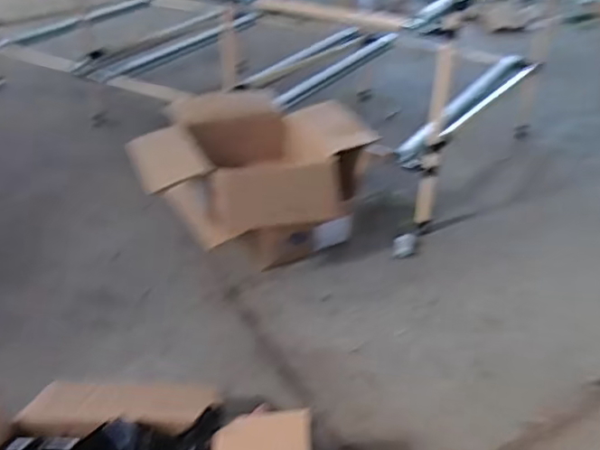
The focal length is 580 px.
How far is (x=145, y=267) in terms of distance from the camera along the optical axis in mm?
1408

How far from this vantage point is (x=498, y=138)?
2.03 meters

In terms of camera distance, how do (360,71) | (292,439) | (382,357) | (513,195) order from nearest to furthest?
(292,439)
(382,357)
(513,195)
(360,71)

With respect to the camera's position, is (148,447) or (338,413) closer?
(148,447)

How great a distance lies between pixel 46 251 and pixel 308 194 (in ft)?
2.09

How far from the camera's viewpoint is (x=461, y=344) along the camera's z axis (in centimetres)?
125.0

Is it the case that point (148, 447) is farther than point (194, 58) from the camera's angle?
No

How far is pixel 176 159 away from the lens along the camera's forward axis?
50.90 inches

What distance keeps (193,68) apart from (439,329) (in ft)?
5.14

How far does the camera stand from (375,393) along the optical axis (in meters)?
1.09

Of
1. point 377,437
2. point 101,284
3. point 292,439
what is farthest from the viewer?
point 101,284

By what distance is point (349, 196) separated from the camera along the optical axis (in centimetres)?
143.1

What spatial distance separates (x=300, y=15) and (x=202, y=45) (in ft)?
1.86

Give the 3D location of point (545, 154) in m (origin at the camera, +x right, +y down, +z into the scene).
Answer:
(0.909, -0.259, 2.151)

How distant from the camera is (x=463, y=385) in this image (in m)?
1.07

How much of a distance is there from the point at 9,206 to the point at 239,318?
683 millimetres

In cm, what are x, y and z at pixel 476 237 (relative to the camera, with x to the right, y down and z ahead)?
(47.5, 3.3, 156.3)

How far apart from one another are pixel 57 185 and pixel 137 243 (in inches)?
11.75

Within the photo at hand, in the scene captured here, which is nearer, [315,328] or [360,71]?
[315,328]

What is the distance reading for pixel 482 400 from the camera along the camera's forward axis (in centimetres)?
104.3

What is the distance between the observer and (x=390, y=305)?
4.311 feet

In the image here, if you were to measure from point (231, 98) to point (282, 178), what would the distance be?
0.39 m

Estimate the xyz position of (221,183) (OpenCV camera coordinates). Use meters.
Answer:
(-0.171, -0.090, 1.270)
